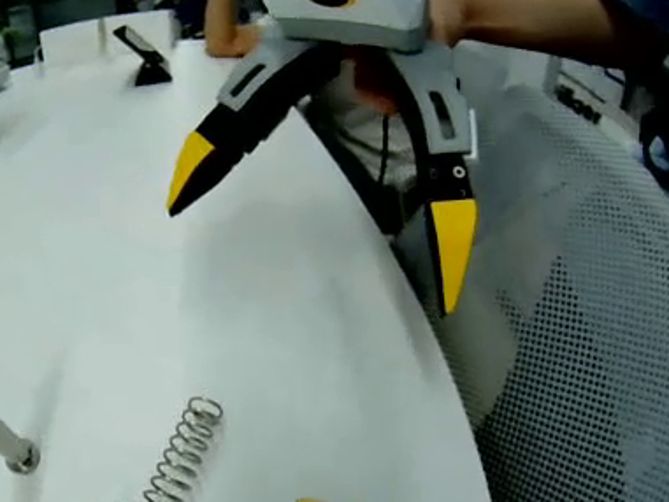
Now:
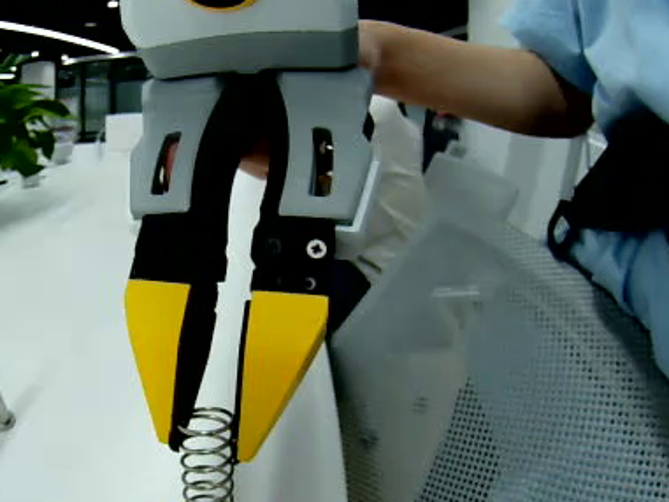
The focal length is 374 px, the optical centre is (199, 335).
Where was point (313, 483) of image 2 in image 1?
[443, 447]
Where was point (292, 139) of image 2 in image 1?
moved
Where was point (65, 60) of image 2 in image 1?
out of view
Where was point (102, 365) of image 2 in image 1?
[132, 333]
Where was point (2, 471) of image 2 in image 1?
out of view
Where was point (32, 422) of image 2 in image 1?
[63, 447]
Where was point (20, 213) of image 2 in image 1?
out of view
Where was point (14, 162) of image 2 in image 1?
out of view
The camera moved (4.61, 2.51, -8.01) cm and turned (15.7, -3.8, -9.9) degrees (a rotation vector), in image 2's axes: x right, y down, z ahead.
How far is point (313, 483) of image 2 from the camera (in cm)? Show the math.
Same point in image 1: (443, 447)
Lens distortion: too large to triangulate
Estimated depth ≈ 19.6 cm
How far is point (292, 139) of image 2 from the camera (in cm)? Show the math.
Same point in image 1: it moved, so can't triangulate
Estimated depth ≈ 10.2 cm
